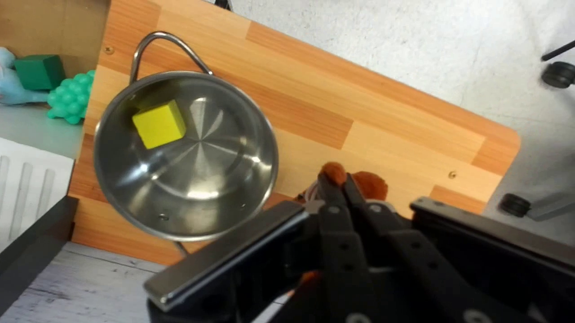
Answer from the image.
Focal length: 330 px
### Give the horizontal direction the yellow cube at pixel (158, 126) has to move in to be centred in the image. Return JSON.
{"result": "right"}

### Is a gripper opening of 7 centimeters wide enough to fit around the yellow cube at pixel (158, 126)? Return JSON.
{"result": true}

